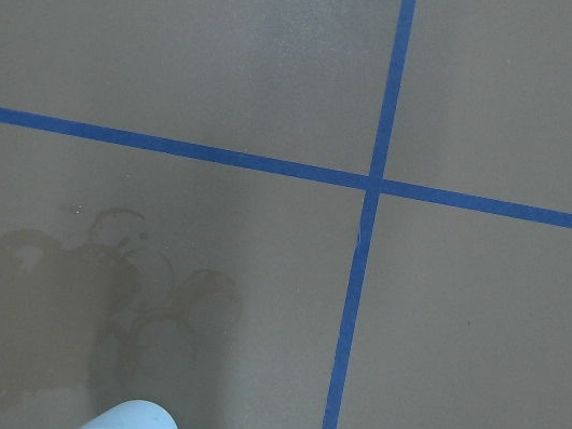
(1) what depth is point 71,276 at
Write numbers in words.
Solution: Thirteen inches.
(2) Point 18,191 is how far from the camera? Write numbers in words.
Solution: Thirteen inches.
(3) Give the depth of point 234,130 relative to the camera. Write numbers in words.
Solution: Fourteen inches.
